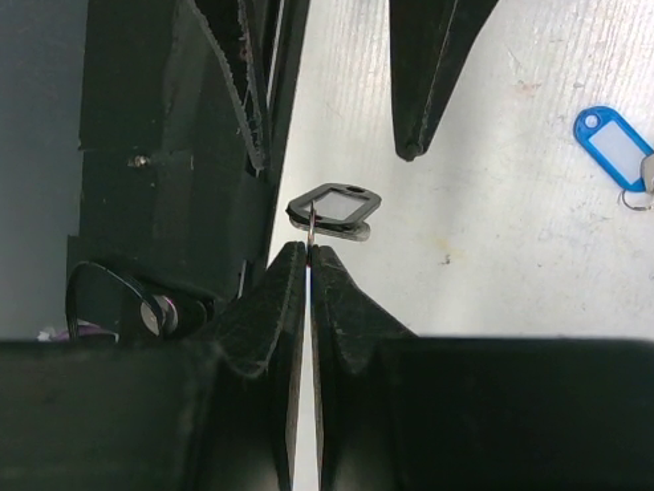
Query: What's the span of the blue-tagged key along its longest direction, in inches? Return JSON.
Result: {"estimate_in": 1.6}
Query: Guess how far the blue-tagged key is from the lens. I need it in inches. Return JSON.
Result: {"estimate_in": 10.0}
